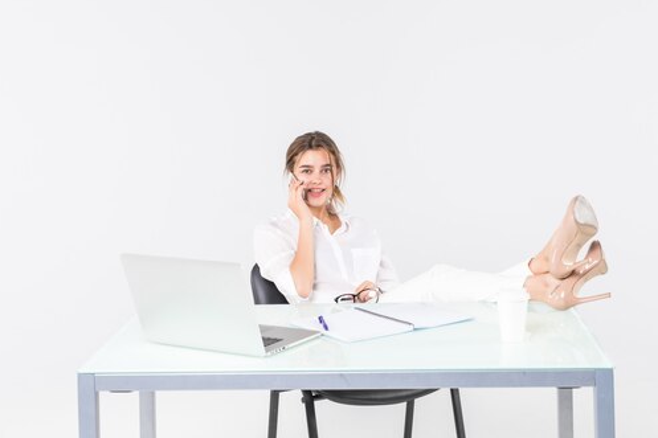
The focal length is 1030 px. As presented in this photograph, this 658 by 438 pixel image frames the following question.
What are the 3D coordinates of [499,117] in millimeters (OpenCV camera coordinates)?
(904, -540, 5471)

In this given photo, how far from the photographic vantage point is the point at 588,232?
2.61 m

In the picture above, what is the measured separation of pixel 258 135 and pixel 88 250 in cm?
106

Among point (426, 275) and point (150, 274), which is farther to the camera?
point (426, 275)

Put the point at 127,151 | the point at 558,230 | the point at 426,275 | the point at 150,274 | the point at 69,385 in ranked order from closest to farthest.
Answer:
the point at 150,274, the point at 558,230, the point at 426,275, the point at 69,385, the point at 127,151

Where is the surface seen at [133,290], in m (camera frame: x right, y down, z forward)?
(-0.42, 0.15, 2.19)

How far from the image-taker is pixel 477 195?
545 centimetres

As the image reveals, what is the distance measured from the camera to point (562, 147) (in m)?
5.48

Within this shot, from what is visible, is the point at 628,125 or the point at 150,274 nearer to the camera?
the point at 150,274

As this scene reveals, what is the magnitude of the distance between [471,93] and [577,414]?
2115 mm

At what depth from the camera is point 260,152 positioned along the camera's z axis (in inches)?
211

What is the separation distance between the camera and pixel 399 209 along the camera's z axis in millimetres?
5433

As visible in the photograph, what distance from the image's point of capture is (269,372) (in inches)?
76.9

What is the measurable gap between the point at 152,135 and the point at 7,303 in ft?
3.71

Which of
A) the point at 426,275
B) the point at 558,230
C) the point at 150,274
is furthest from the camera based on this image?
the point at 426,275

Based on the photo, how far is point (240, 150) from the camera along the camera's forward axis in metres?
5.36

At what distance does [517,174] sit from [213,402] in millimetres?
2214

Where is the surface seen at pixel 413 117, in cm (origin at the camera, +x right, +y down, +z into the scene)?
(45, -54, 546)

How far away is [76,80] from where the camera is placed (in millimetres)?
5248

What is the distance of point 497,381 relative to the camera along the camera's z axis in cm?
194

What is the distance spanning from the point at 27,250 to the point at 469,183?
7.62ft

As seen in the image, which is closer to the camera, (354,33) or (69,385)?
(69,385)

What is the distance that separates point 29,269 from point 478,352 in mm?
3720
